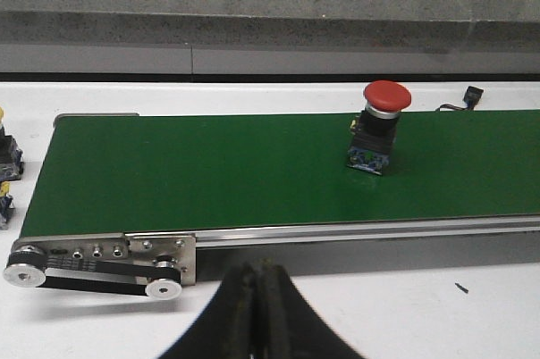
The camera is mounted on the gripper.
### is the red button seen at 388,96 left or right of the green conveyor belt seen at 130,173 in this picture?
Right.

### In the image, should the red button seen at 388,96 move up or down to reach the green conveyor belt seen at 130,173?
Down.

